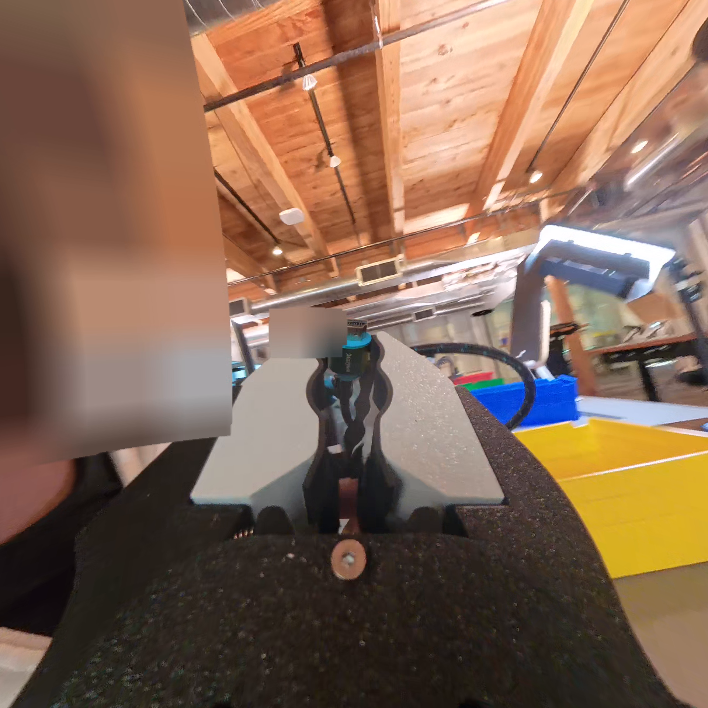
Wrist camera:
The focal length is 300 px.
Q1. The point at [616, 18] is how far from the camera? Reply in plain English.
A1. The distance from the camera to the point at [616, 18] is 236.2 cm.

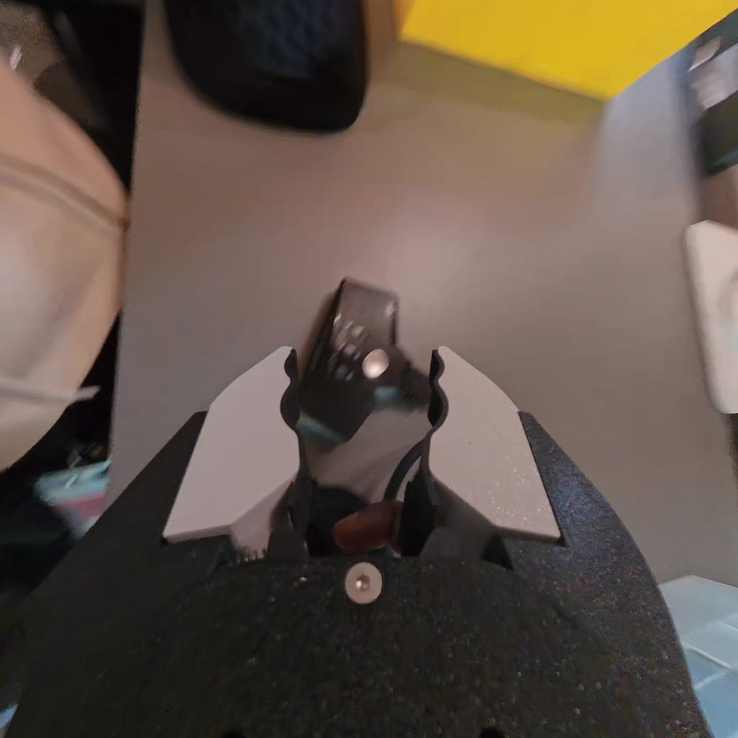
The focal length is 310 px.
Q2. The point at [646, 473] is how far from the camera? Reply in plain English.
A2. The distance from the camera to the point at [646, 473] is 29.2 cm.

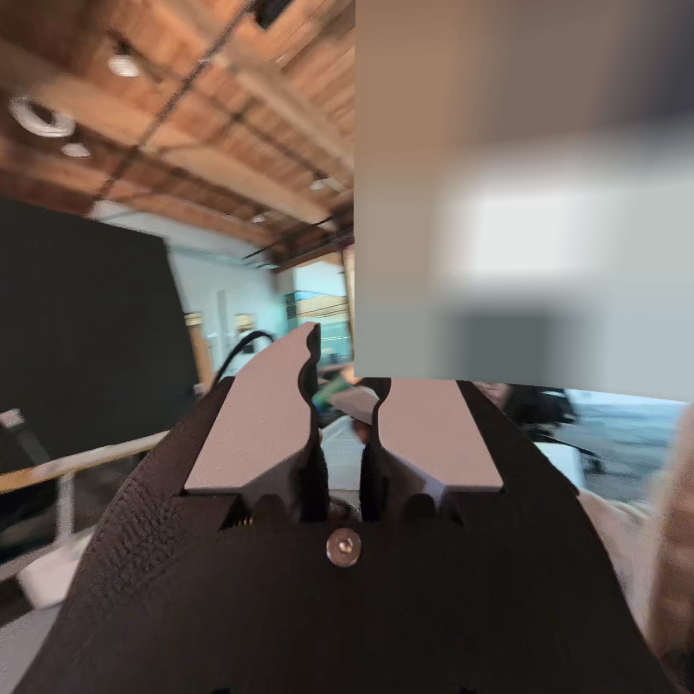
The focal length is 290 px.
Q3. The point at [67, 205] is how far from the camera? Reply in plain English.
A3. The distance from the camera to the point at [67, 205] is 401.6 cm.

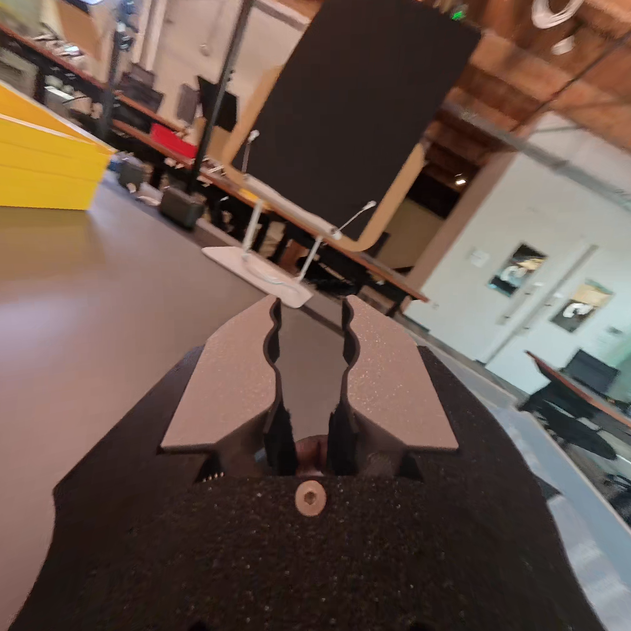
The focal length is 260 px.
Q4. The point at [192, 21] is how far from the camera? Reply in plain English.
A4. The distance from the camera to the point at [192, 21] is 423.4 cm.

